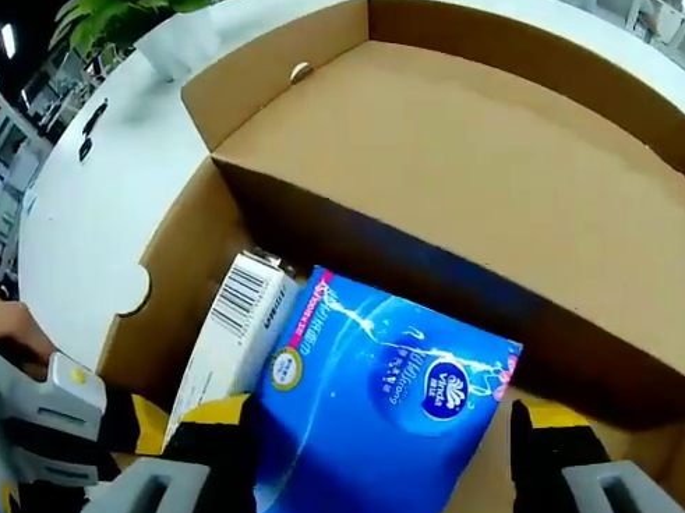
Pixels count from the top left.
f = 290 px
Need depth of the spot at pixel (346, 29) from the camera. (in centimetres) No need to be exact. Return JSON.
Answer:
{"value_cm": 15}
Depth ordering question: the spot at pixel (177, 476) in front of the spot at pixel (456, 347) relative to the camera? Return JSON.
Answer:
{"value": true}
How far off is the spot at pixel (338, 360) from whoever took this picture, in centimetres? No need to be exact. Return JSON.
Answer:
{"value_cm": 11}
Say the depth of the spot at pixel (342, 425). (in centimetres) No need to be exact. Return JSON.
Answer:
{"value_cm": 10}
Compute the depth of the spot at pixel (493, 117) in camera coordinates. (in centimetres) No need to be exact. Return JSON.
Answer:
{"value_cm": 11}
Along the viewing direction, how far away is the spot at pixel (172, 234), in centimetres? No need to be exact. Return JSON.
Answer:
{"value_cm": 12}
